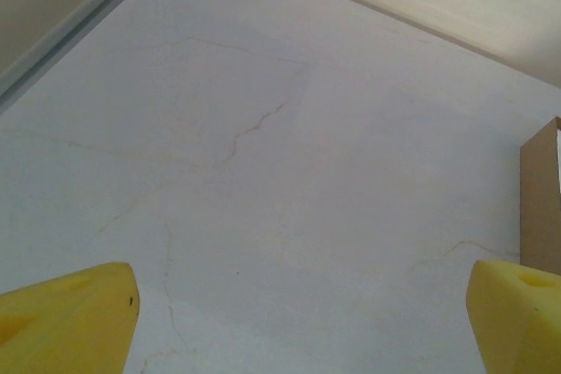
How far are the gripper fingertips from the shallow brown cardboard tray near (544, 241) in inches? 13.8 inches
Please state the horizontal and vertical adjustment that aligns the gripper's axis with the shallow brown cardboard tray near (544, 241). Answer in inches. right by 8.3 inches, then down by 6.9 inches
